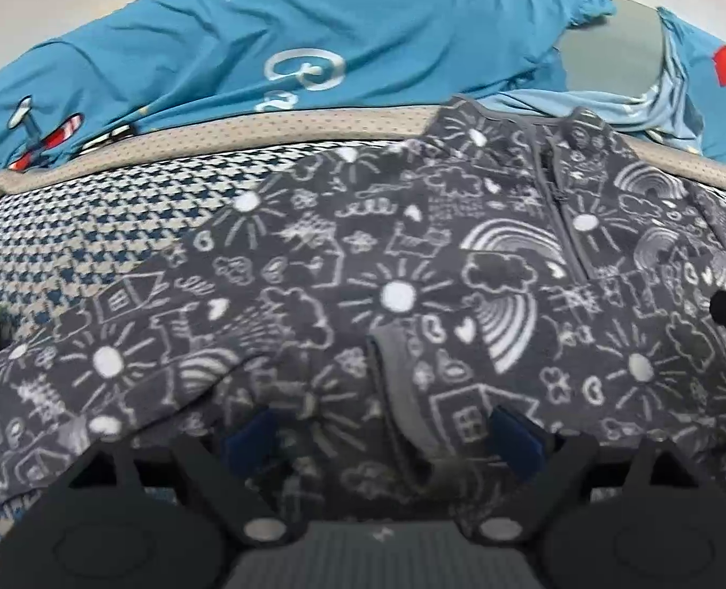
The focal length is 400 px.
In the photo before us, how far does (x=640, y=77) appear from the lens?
286mm

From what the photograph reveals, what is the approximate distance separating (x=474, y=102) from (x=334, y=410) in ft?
0.856

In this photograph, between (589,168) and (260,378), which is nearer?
(260,378)

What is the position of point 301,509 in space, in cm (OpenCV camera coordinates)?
(-2.4, 8.1, 13.4)

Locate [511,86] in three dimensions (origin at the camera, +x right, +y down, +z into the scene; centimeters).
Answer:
(13.7, -19.8, 32.0)

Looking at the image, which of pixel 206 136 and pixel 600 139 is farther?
pixel 206 136

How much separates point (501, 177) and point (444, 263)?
0.319ft

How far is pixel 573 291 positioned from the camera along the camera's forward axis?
0.637ft

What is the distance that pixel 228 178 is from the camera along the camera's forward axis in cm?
30.8

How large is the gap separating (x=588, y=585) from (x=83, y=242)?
1.200ft

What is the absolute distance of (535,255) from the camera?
0.711 feet

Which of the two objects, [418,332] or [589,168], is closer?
[418,332]

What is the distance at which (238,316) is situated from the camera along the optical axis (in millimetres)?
195

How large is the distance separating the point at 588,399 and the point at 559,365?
0.87 inches

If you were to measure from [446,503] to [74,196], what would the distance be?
1.396 ft

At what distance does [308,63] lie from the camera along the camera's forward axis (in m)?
0.325

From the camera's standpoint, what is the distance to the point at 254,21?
0.992 feet

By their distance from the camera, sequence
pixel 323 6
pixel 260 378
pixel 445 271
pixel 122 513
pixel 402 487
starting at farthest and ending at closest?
pixel 323 6, pixel 445 271, pixel 260 378, pixel 402 487, pixel 122 513

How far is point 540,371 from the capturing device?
0.558ft

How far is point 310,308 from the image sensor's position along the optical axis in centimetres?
19.6

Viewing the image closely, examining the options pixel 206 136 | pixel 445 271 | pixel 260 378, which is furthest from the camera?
pixel 206 136

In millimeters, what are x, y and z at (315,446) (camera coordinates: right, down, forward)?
(-20, 61, 153)

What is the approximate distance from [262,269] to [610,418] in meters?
0.193
